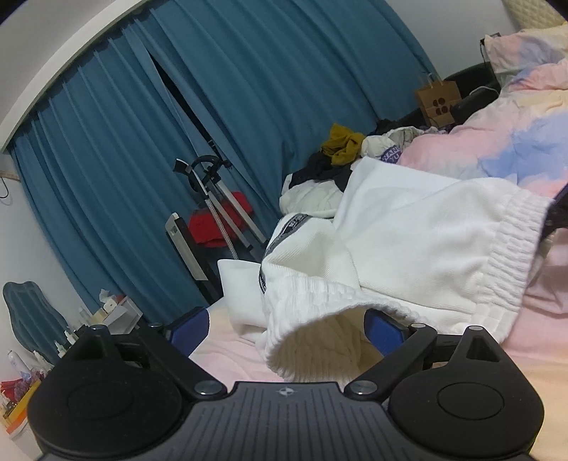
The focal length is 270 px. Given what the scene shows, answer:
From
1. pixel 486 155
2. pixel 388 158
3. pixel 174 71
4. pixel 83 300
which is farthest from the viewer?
pixel 83 300

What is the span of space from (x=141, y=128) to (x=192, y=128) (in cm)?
35.7

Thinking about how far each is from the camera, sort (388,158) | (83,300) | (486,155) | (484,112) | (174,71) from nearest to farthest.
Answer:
(486,155)
(484,112)
(388,158)
(174,71)
(83,300)

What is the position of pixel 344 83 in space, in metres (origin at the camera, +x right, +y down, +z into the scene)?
(0.405, -1.114, 1.521)

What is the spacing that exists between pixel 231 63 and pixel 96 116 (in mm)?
1017

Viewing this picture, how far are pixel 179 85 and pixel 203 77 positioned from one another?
0.555ft

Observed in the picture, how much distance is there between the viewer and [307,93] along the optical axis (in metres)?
1.520

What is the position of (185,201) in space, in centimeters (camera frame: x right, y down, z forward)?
(-63.1, -29.4, 160.1)

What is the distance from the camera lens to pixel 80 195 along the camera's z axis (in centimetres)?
146.5

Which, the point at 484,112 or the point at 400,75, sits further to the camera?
the point at 400,75

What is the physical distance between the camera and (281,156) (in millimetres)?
1597

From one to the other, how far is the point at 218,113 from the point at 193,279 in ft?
3.606

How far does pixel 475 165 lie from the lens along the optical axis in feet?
1.417

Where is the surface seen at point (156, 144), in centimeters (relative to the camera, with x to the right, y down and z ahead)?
(-83.1, -66.8, 148.7)

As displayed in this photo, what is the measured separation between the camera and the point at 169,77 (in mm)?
1376

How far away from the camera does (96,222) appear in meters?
1.536

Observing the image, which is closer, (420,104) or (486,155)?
(486,155)

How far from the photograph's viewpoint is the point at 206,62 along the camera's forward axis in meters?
1.375

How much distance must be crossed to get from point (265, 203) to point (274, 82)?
80.8cm

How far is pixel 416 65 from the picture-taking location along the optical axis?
59.16 inches

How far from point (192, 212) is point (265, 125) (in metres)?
0.717

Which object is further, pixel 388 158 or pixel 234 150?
pixel 234 150

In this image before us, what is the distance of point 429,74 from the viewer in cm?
149.9
